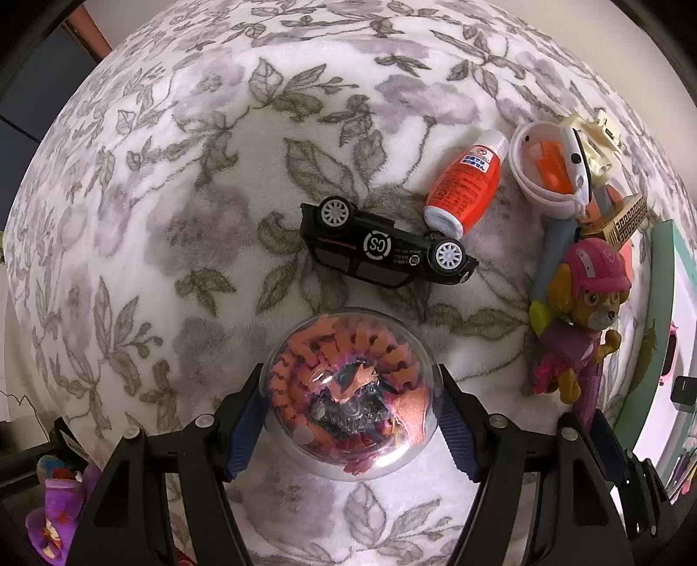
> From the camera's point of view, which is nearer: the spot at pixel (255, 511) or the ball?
The ball.
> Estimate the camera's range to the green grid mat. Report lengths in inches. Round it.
I can't tell, because I don't see any green grid mat.
